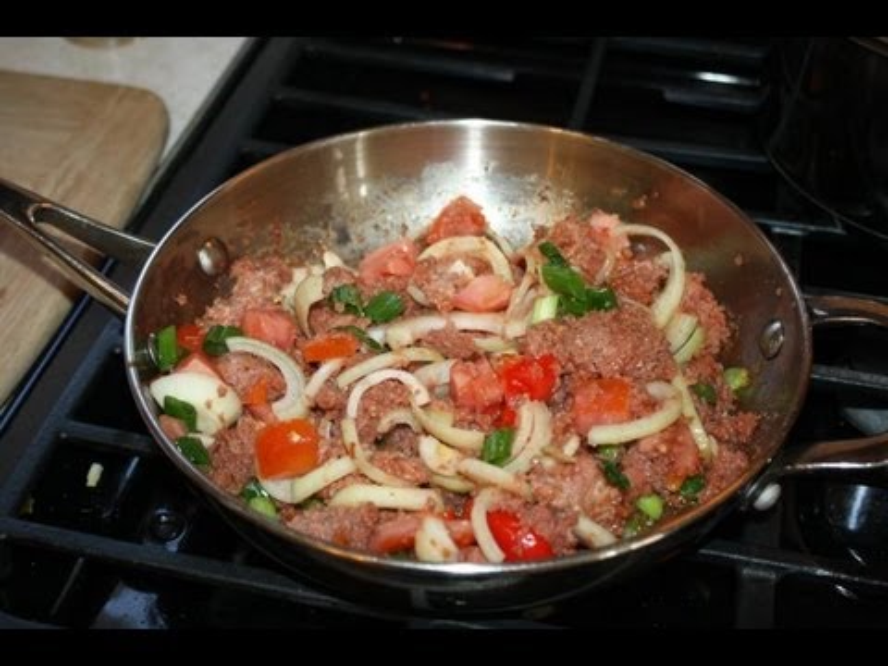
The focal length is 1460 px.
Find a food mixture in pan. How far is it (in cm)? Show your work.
Pixel: (461, 391)
Opposite edges: (150, 391), (750, 380)
Span in the image = √((750 - 150)² + (391 - 380)²) = 600 px
Real span ≈ 24.3 cm
Depth = focal length · real span / span in the image = 1460 · 24.3 / 600 = 59.1 cm
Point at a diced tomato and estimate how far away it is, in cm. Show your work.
Pixel: (517, 537)
Opposite edges: (487, 515), (546, 557)
Span in the image = √((546 - 487)² + (557 - 515)²) = 72 px
Real span ≈ 2.7 cm
Depth = focal length · real span / span in the image = 1460 · 2.7 / 72 = 54.8 cm
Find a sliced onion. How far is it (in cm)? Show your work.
Pixel: (439, 322)
Opposite edges: (385, 333), (504, 319)
Span in the image = √((504 - 385)² + (333 - 319)²) = 120 px
Real span ≈ 5.1 cm
Depth = focal length · real span / span in the image = 1460 · 5.1 / 120 = 62.0 cm
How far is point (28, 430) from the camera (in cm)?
59.7
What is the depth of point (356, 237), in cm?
68.9
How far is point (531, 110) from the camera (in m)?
0.774
